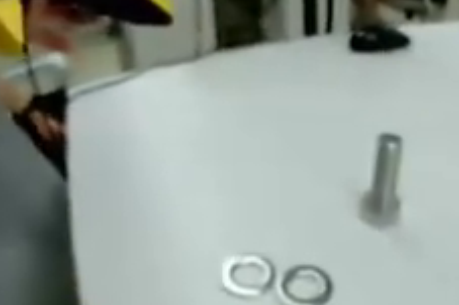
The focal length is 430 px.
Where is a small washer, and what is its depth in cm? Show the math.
Pixel: (243, 263)
Edges: (221, 276), (273, 276)
Apparent span = 273 − 221 = 52 px
True span ≈ 3.4 cm
Depth = focal length × true span ÷ apparent span = 430 × 3.4 ÷ 52 = 28.1 cm
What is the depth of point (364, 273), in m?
0.268
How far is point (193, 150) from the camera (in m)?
0.406
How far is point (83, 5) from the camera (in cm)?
25.2
